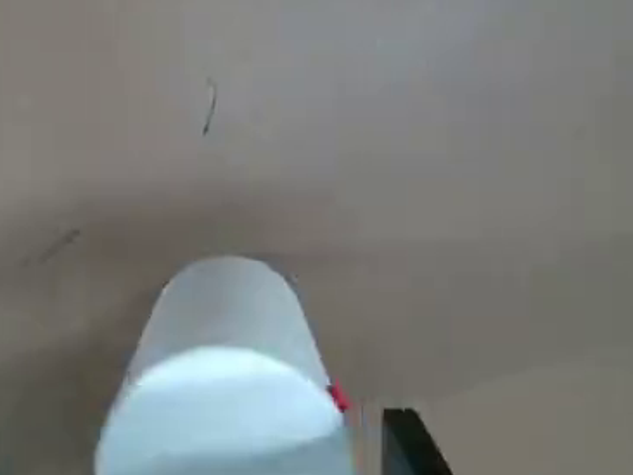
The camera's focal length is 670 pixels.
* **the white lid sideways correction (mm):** right by 8
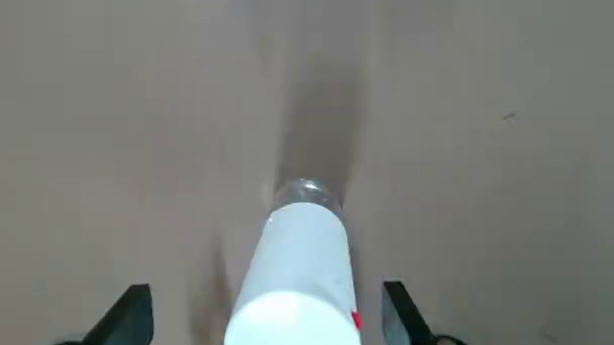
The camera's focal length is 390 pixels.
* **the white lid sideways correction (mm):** right by 7
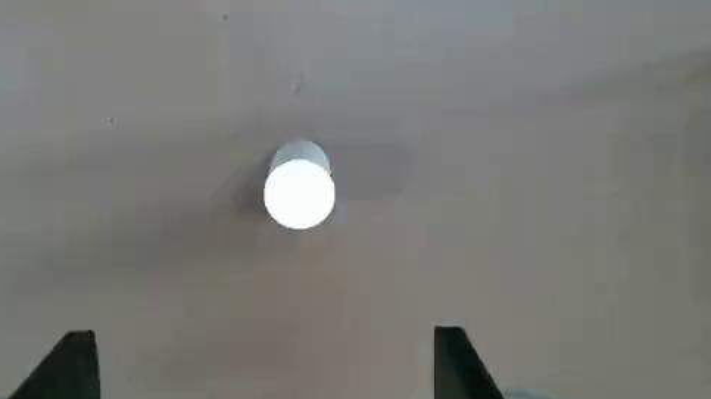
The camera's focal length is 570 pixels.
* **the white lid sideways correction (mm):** right by 4
